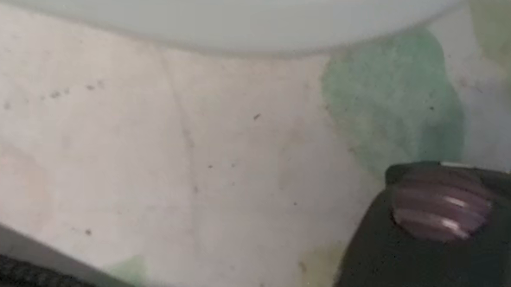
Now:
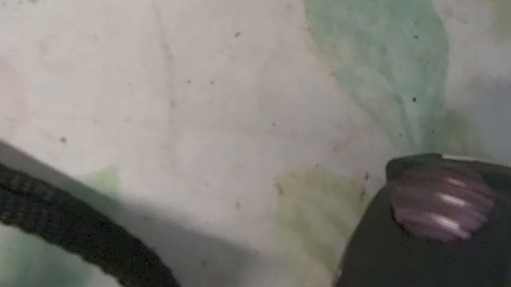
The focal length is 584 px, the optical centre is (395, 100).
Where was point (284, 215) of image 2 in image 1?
out of view
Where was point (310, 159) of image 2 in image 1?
[332, 236]
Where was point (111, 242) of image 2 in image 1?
out of view
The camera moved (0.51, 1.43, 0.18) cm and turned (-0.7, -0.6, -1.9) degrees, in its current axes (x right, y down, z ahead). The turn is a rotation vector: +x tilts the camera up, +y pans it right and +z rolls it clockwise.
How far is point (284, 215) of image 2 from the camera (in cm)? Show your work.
In image 1: out of view, so can't triangulate
Estimated depth: about 13.0 cm
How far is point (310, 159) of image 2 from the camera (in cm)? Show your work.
In image 1: (332, 236)
Lens distortion: small, but non-square pixels can throw off triangulation
Estimated depth: about 13.2 cm
